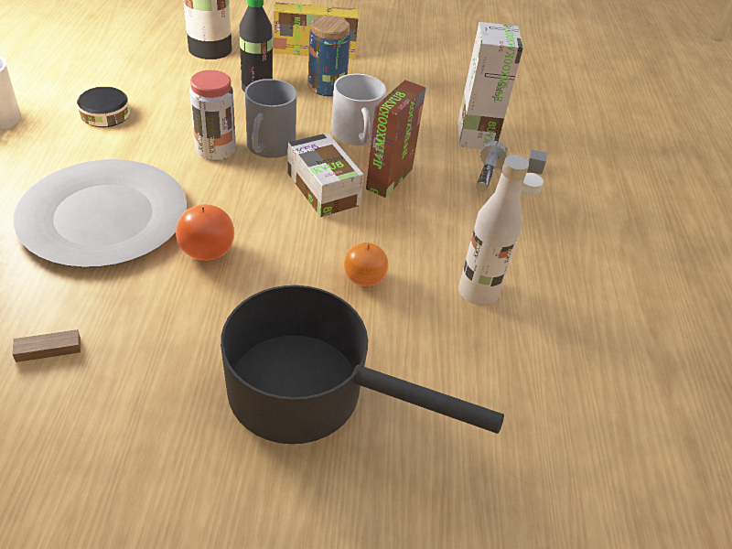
### depth from camera for the mug @ <270, 119>
[cm] Format: JSON
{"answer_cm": 115.9}

### distance from camera to the spot at pixel <98, 246>? [cm] Format: JSON
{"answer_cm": 102.1}

### depth of the block @ <46, 345>
[cm] Format: JSON
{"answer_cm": 87.7}

### Depth estimate for the spot at pixel <242, 38>, please. [cm] Format: JSON
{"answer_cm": 127.7}

### Tell me the distance from the viewpoint to the bottle @ <494, 236>. [cm] Format: JSON
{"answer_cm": 92.0}

